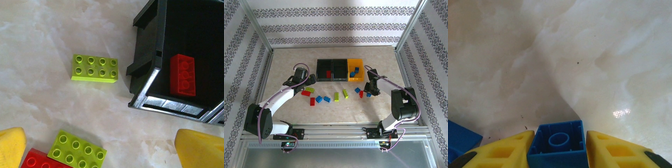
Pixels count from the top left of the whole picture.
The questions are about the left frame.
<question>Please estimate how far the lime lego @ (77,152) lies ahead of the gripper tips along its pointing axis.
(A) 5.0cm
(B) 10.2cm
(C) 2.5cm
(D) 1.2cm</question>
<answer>(A)</answer>
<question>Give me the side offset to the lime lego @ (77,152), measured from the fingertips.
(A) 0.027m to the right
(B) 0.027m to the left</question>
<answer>(B)</answer>
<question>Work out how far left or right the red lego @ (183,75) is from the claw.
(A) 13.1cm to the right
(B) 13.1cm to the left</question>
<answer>(A)</answer>
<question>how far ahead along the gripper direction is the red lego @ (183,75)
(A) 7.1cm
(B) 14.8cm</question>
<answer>(B)</answer>
